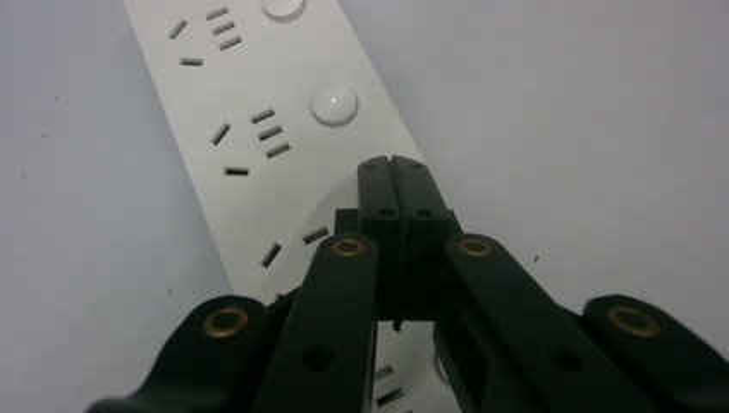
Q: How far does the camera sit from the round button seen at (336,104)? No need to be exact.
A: Depth: 5 inches.
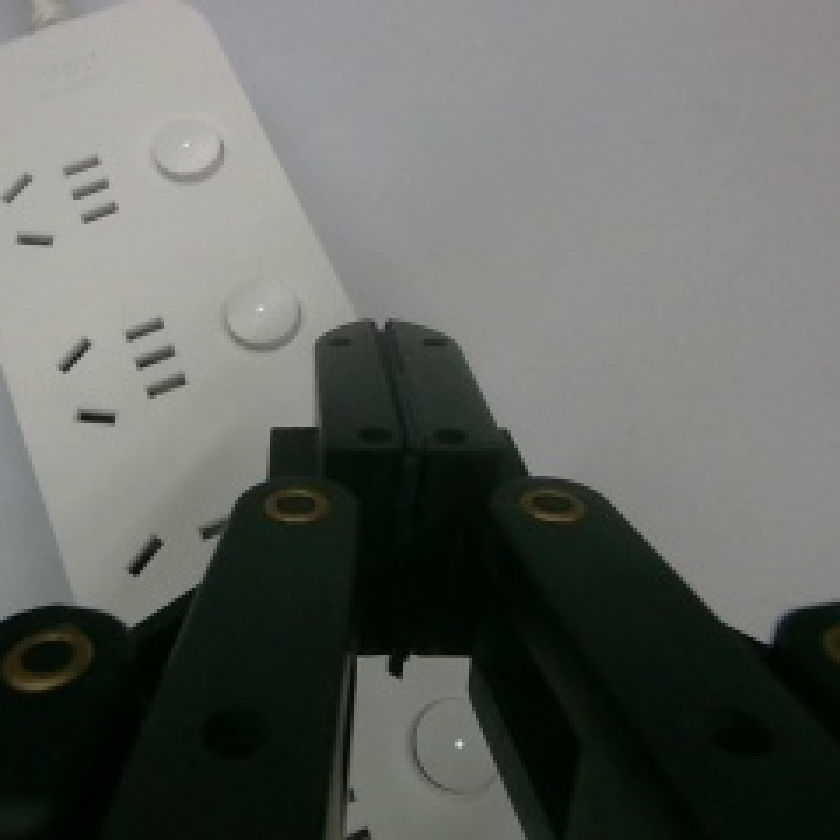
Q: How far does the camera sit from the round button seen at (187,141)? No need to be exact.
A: Depth: 6 inches.
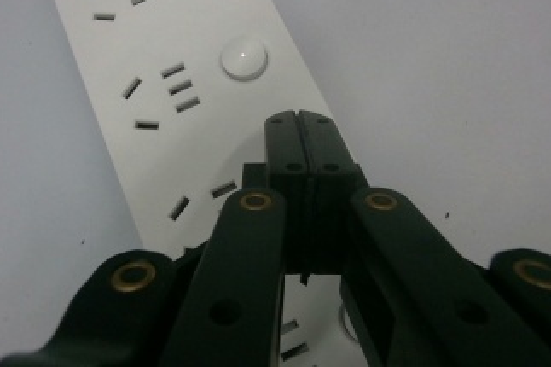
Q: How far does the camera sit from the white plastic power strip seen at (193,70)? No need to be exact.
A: Depth: 5 inches.
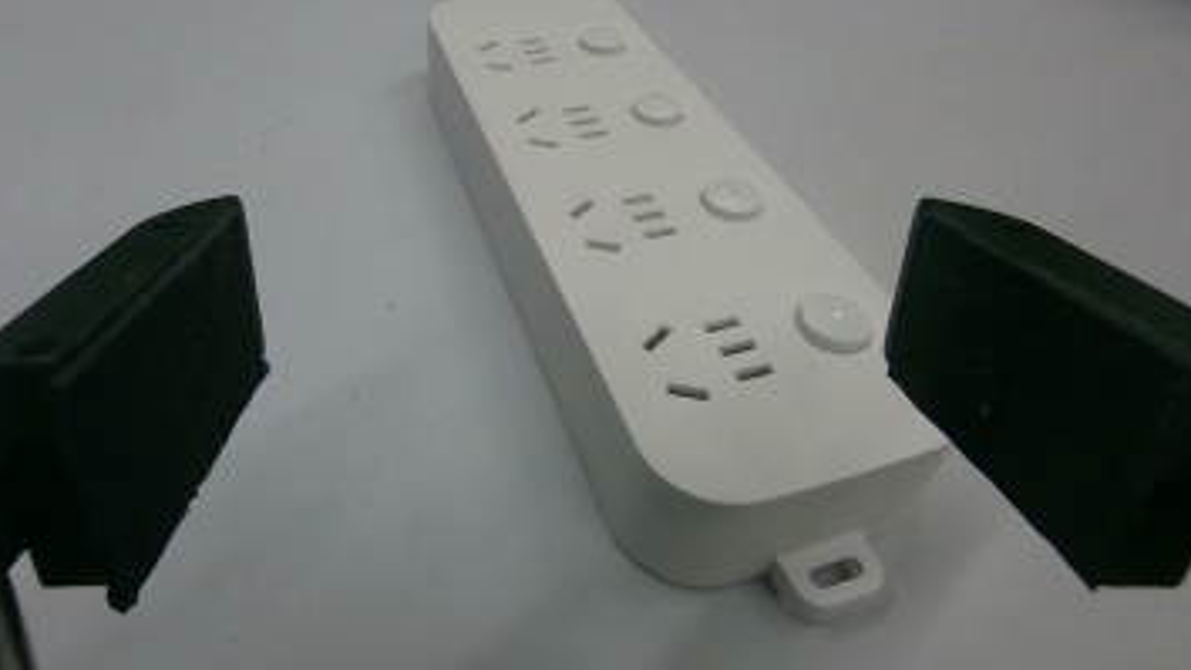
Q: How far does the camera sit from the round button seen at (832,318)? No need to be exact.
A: Depth: 6 inches.
